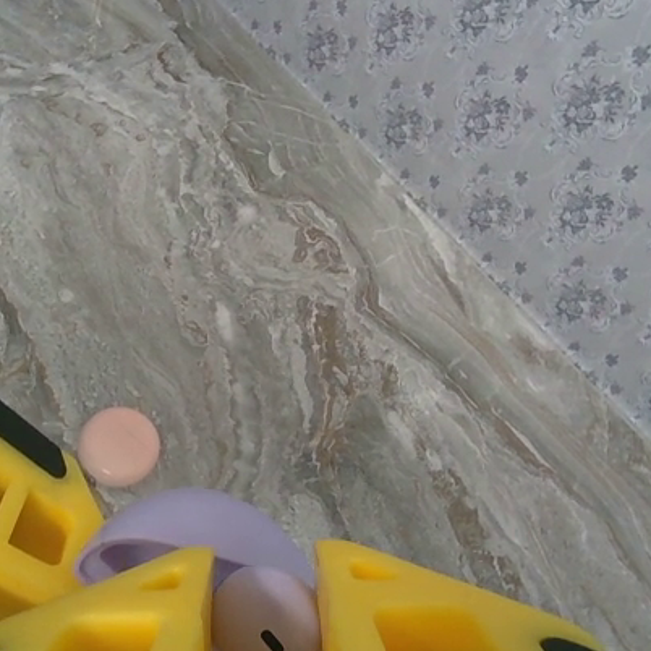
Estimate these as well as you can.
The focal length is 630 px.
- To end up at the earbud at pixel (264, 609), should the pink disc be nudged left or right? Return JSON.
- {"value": "right"}
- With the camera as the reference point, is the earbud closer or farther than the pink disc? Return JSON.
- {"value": "closer"}
